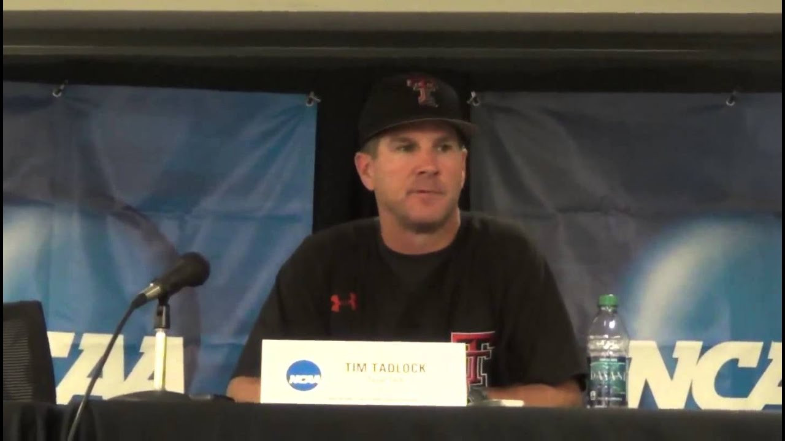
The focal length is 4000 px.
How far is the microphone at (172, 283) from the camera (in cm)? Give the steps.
Opposite edges: (135, 299), (210, 272)
Actual span parallel to the image plane ≈ 13.9 cm
Span in pixels = √((210 - 135)² + (299 - 272)²) = 80 px
Depth = focal length · actual span / span in pixels = 4000 · 13.9 / 80 = 695.0 cm
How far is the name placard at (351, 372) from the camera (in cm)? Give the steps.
Opposite edges: (261, 371), (467, 375)
Actual span parallel to the image plane ≈ 34.8 cm
Span in pixels = √((467 - 261)² + (375 - 371)²) = 206 px
Depth = focal length · actual span / span in pixels = 4000 · 34.8 / 206 = 675.7 cm
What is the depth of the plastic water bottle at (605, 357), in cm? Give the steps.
Opposite edges: (607, 293), (607, 407)
Actual span parallel to the image plane ≈ 21.3 cm
Span in pixels = 407 - 293 = 114 px
Depth = focal length · actual span / span in pixels = 4000 · 21.3 / 114 = 747.4 cm
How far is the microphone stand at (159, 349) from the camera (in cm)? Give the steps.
Opposite edges: (163, 298), (163, 401)
Actual span parallel to the image plane ≈ 17.9 cm
Span in pixels = 401 - 298 = 103 px
Depth = focal length · actual span / span in pixels = 4000 · 17.9 / 103 = 695.1 cm
